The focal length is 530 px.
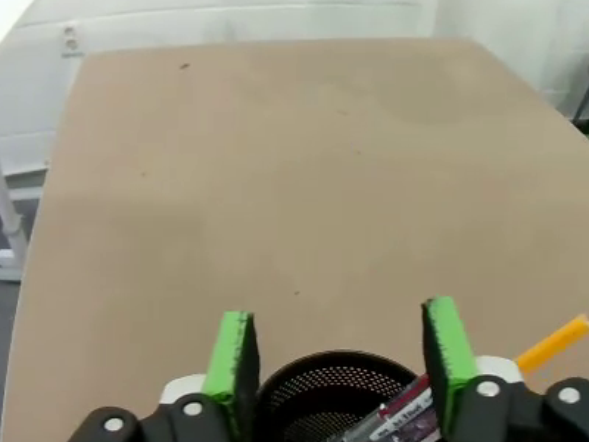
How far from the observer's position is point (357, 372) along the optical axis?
23.3 centimetres

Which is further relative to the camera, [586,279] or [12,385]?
[586,279]

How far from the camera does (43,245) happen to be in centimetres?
40.2

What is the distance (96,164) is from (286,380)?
34.2 centimetres

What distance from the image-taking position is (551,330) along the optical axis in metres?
0.356

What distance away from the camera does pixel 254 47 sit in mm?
706

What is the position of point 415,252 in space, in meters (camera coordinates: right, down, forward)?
(0.096, 0.026, 0.415)

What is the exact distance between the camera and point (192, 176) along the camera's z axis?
0.480 meters

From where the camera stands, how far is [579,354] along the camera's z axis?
33.8cm

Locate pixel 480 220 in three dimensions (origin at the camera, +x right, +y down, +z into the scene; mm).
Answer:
(163, 1, 449)

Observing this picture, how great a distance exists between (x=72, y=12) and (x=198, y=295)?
1.452 m

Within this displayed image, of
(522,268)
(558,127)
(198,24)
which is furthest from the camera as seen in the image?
(198,24)

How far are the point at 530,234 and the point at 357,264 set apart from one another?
162 millimetres

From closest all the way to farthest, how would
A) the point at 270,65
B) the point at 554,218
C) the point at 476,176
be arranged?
the point at 554,218, the point at 476,176, the point at 270,65

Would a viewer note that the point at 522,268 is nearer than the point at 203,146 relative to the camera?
Yes

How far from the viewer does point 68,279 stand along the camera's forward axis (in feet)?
1.238

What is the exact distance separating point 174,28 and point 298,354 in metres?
1.495

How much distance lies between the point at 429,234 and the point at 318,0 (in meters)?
1.415

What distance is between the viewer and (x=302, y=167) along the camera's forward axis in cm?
49.8

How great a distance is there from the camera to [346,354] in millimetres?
230

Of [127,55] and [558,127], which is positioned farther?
[127,55]

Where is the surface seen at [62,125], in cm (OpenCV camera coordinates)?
(-25.4, -10.0, 53.8)

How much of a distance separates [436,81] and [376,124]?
14.8 centimetres
